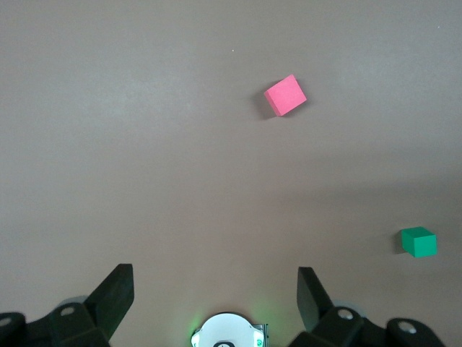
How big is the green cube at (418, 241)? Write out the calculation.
Actual size ~ 7.1 cm
Edge pixels: (417, 227), (421, 257)
Apparent size = sqrt((421 - 417)**2 + (257 - 227)**2) = 30 px
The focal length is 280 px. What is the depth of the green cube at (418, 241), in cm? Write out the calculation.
Distance = focal length * actual size / apparent size = 280 * 7.1 / 30 = 66.3 cm
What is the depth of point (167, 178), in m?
0.650
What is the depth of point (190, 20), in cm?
58.2
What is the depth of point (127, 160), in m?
0.643
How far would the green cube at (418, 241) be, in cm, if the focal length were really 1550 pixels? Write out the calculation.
Distance = focal length * actual size / apparent size = 1550 * 7.1 / 30 = 366.8 cm
